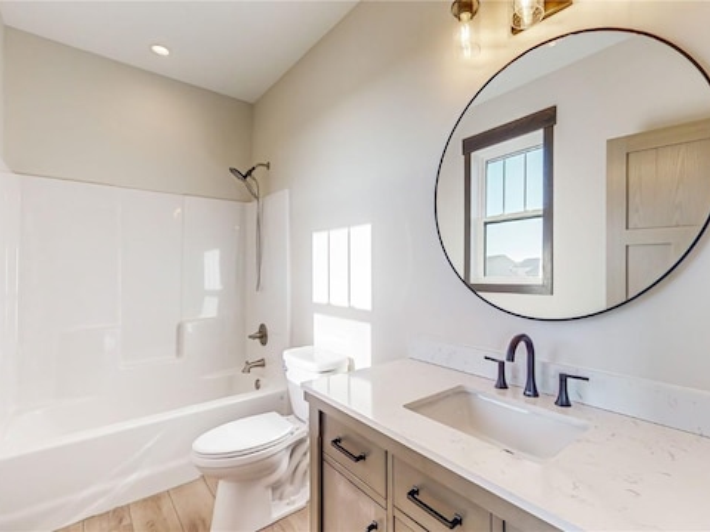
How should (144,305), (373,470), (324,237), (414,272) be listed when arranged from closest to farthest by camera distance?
(373,470), (414,272), (324,237), (144,305)

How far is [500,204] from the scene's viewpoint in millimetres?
1288

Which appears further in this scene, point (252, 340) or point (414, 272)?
point (252, 340)

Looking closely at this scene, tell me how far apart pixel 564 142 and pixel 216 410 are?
7.49 ft

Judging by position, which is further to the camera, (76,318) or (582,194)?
(76,318)

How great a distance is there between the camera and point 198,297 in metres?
3.11

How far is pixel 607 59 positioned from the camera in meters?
1.00

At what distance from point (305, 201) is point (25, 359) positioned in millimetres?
1987

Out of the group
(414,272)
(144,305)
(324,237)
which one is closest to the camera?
(414,272)

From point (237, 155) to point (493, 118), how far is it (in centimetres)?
251

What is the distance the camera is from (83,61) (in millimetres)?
2684

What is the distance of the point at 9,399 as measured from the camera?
237cm

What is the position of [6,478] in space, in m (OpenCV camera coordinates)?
(-1.59, 0.98, 1.88)

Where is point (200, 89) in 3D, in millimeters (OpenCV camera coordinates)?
(-1224, -1432, 3097)

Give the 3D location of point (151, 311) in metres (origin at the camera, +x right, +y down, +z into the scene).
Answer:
(-1.50, 0.34, 2.91)

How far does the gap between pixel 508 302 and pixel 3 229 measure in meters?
2.71

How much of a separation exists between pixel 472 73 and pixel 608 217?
80 centimetres

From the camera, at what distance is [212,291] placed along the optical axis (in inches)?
125

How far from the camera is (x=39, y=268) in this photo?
101 inches

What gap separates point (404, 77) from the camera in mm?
1720

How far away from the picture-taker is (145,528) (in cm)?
191

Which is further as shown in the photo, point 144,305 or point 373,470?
point 144,305

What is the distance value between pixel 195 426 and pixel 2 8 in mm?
2614
